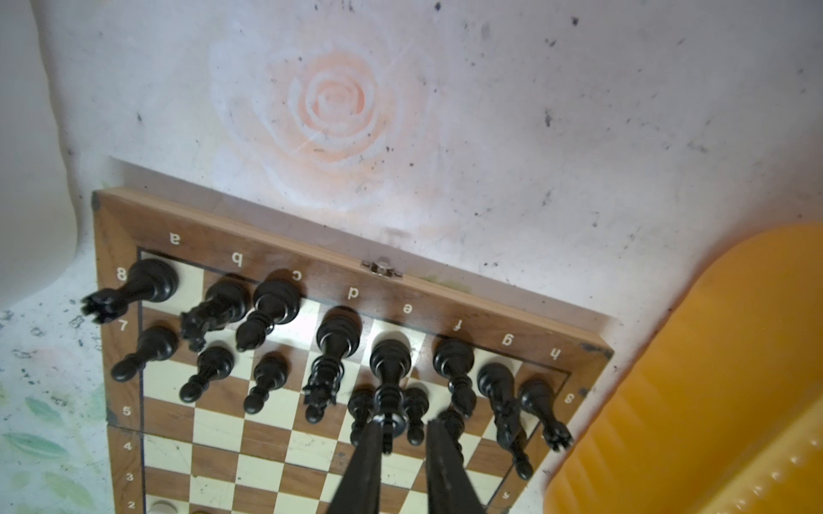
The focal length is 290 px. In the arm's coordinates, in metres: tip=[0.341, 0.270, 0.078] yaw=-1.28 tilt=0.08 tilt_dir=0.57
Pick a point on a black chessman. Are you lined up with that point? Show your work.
Black chessman: at (152, 281)
Going straight down, the gripper lands at: (401, 394)
Error right in the image ≈ -0.101 m
Error up in the image ≈ 0.035 m
Image right, in the arm's axes = (cos(yaw), sin(yaw)) = (cos(-1.28), sin(-1.28)) = (0.287, -0.958)
Image up, in the arm's axes = (-sin(yaw), cos(yaw)) = (0.958, 0.287)
Move = error right × image right + error up × image up = -0.101 × (0.287, -0.958) + 0.035 × (0.958, 0.287) = (0.005, 0.107) m
Target = tip + move = (0.341, 0.270) + (0.005, 0.107) = (0.346, 0.377) m
Length of the move = √(0.005² + 0.107²) = 0.107 m
Lined up (within 0.02 m)? 0.107 ≥ 0.02, so no
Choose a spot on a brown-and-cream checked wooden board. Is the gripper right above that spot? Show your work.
Brown-and-cream checked wooden board: at (201, 455)
Going straight down, the gripper lands at: (401, 394)
Error right in the image ≈ -0.114 m
Error up in the image ≈ -0.071 m
Image right, in the arm's axes = (cos(yaw), sin(yaw)) = (cos(-1.28), sin(-1.28)) = (0.287, -0.958)
Image up, in the arm's axes = (-sin(yaw), cos(yaw)) = (0.958, 0.287)
Move = error right × image right + error up × image up = -0.114 × (0.287, -0.958) + (-0.071) × (0.958, 0.287) = (-0.101, 0.089) m
Target = tip + move = (0.341, 0.270) + (-0.101, 0.089) = (0.240, 0.359) m
Length of the move = √((-0.101)² + 0.089²) = 0.135 m
Lined up (within 0.02 m)? 0.135 ≥ 0.02, so no
